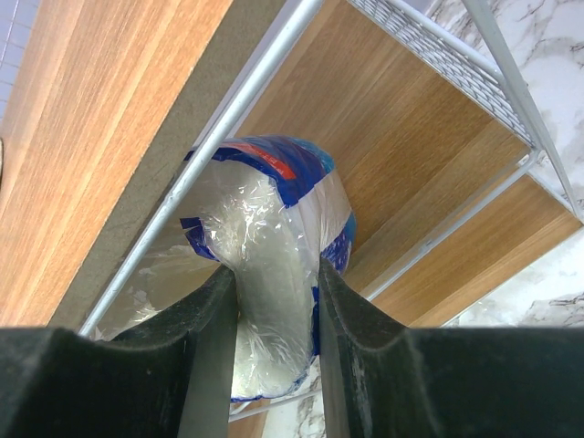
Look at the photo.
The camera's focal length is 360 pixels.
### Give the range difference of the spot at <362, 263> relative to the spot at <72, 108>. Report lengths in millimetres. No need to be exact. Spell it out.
One hundred six millimetres.

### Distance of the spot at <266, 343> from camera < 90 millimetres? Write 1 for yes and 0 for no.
0

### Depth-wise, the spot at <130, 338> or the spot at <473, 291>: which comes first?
The spot at <130, 338>.

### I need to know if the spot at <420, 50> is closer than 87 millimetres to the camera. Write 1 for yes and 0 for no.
0

